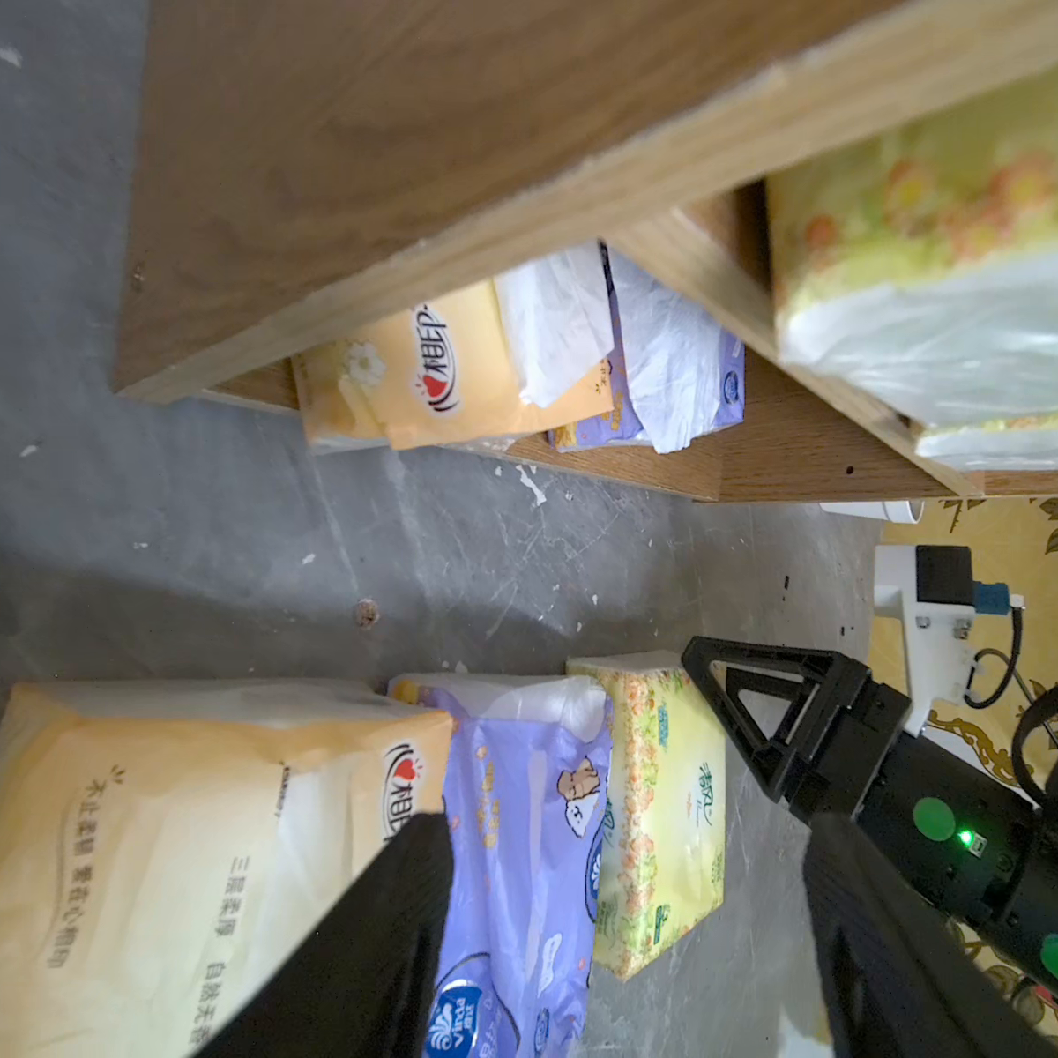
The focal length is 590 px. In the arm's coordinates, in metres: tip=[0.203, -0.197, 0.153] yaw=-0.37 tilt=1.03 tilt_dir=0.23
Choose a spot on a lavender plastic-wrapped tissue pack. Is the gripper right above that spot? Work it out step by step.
Lavender plastic-wrapped tissue pack: at (529, 743)
Going straight down, the gripper lands at: (311, 729)
Error right in the picture ≈ 0.079 m
Error up in the picture ≈ -0.024 m
Picture right, in the arm's axes = (cos(yaw), sin(yaw)) = (cos(-0.37), sin(-0.37)) = (0.932, -0.362)
Picture up, in the arm's axes = (-sin(yaw), cos(yaw)) = (0.362, 0.932)
Move = error right × picture right + error up × picture up = 0.079 × (0.932, -0.362) + (-0.024) × (0.362, 0.932) = (0.065, -0.051) m
New position = tip + move = (0.203, -0.197) + (0.065, -0.051) = (0.268, -0.248) m
Distance to move = √(0.065² + (-0.051)²) = 0.083 m
Lined up (within 0.02 m)? 0.083 ≥ 0.02, so no
